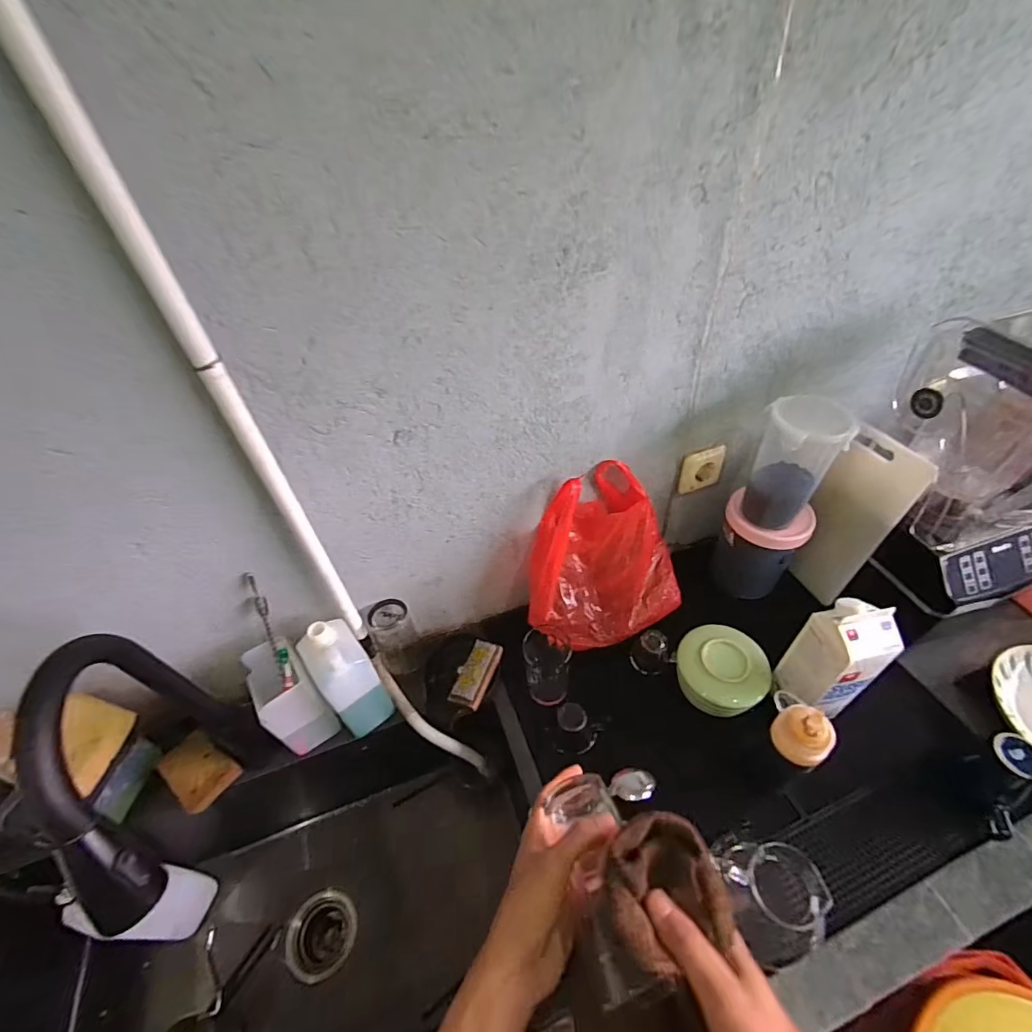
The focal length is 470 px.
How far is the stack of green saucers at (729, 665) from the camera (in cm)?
73.4
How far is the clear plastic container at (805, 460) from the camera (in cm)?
70.1
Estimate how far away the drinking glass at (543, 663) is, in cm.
72.2
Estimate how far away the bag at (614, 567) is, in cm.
73.8
